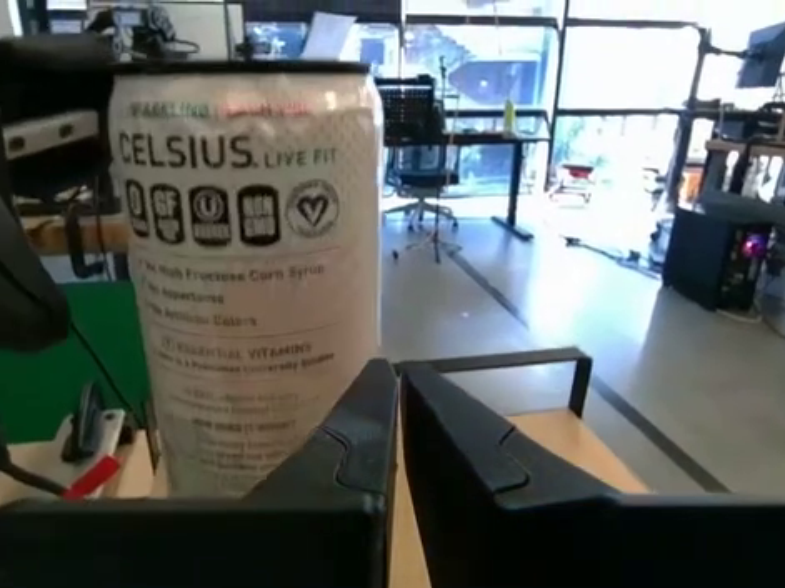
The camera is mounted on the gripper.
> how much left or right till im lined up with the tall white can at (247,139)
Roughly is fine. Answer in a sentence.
The horizontal offset in the image from the tool tip to the tall white can at (247,139) is 3 cm to the left.
